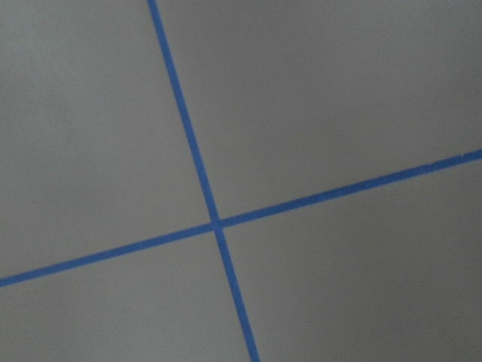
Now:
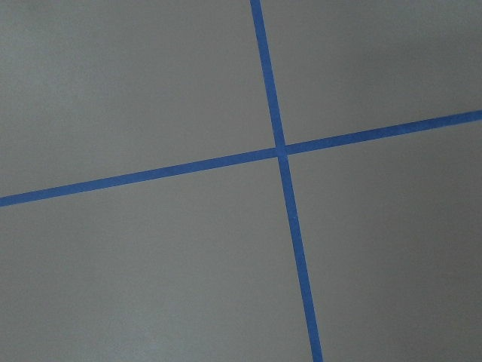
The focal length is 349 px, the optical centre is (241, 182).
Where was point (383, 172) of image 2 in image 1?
[309, 237]
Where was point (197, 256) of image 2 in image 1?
[150, 327]
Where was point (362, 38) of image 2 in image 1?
[278, 118]
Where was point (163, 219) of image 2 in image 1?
[117, 295]
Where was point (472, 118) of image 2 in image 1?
[384, 182]
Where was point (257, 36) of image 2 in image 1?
[186, 125]
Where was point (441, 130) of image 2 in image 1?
[357, 195]
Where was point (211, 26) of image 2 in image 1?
[145, 119]
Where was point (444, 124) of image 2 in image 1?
[359, 189]
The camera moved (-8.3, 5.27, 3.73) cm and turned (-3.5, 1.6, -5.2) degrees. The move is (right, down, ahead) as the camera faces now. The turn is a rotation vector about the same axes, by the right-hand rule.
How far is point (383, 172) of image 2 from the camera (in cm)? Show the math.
Match in image 1: (309, 237)
Lens distortion: small
With the camera's turn undone = (309, 237) rotated by (3.5, -1.6, 5.2) degrees = (294, 221)
Disparity in x = 294 - 383 = -89 px
Pixels from centre = 294 - 241 = 53 px
Depth = (focal length * move right - pixels from centre * move ahead) / disparity = (349 * (-8.3) - 53 * 3.73) / (-89) = (-2896.7 - 197.69) / (-89) = -3094.39 / (-89) = 34.8 cm
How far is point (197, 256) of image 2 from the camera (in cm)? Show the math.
Match in image 1: (150, 327)
Lens distortion: small
With the camera's turn undone = (150, 327) rotated by (3.5, -1.6, 5.2) degrees = (130, 295)
Disparity in x = 130 - 197 = -67 px
Pixels from centre = 130 - 241 = -111 px
Depth = (focal length * move right - pixels from centre * move ahead) / disparity = (349 * (-8.3) - (-111) * 3.73) / (-67) = (-2896.7 - (-414.03)) / (-67) = -2482.67 / (-67) = 37.1 cm
